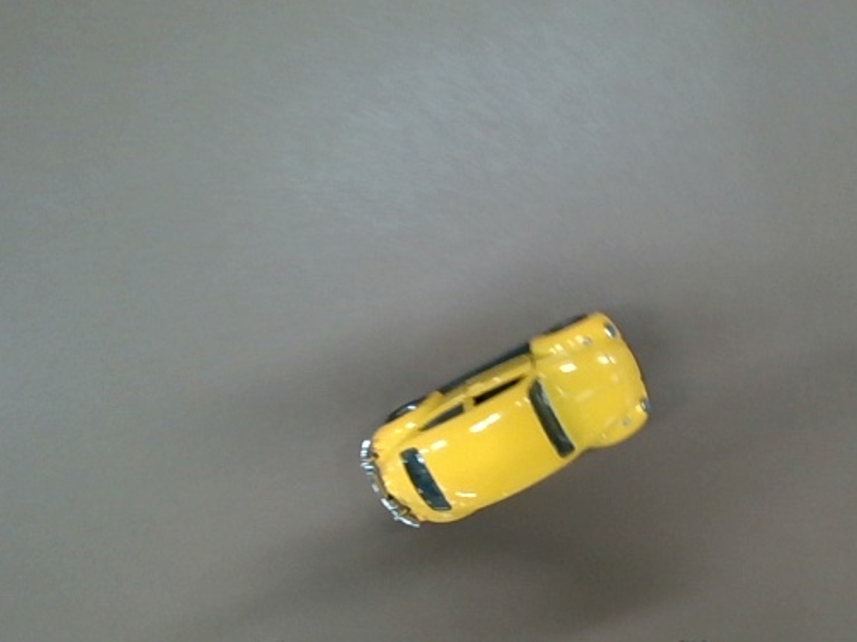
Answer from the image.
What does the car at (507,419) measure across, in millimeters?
Best guess: 48 mm.
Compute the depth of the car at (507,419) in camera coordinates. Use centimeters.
Roughly 23 cm.
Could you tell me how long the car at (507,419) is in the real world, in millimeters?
It measures roughly 112 mm.
